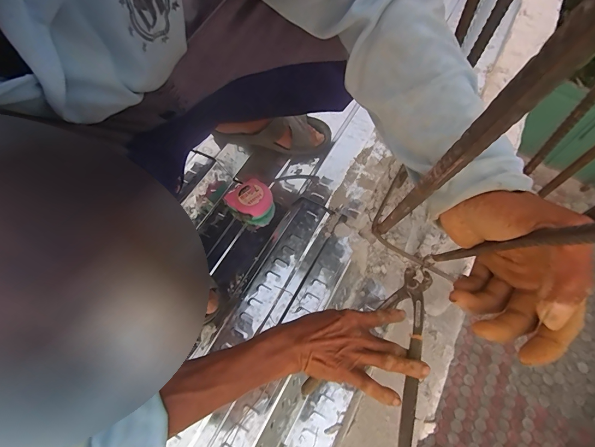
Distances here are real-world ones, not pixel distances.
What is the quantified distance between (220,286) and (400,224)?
14.09 inches

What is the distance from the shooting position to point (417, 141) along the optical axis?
10.74 inches

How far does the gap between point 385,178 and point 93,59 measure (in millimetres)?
510

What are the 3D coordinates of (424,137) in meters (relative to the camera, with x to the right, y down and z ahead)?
(0.106, -0.072, 0.266)

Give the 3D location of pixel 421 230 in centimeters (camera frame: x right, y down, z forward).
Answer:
(23.7, 1.3, 60.9)

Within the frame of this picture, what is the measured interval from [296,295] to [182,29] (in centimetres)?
39.4

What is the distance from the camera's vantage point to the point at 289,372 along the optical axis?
0.373 meters

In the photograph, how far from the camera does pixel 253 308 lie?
51.8 centimetres

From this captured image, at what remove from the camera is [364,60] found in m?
0.292

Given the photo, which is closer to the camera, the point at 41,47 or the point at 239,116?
the point at 41,47

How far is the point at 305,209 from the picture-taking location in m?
0.600

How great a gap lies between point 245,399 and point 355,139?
0.513 m

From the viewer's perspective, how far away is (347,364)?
0.365 meters

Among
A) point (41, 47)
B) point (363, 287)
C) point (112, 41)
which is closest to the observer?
point (41, 47)

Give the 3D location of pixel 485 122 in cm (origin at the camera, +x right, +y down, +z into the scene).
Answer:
(8.4, -4.5, 14.3)

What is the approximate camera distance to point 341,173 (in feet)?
2.064

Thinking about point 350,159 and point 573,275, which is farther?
point 350,159

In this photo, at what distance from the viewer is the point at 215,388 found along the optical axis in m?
0.336

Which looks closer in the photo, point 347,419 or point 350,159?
point 347,419

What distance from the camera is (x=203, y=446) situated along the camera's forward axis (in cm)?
44.0

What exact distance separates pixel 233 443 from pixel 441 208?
1.359 ft

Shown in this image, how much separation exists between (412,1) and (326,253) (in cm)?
38.7

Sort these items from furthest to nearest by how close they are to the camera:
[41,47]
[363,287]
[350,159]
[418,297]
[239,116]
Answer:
[350,159] → [363,287] → [239,116] → [418,297] → [41,47]
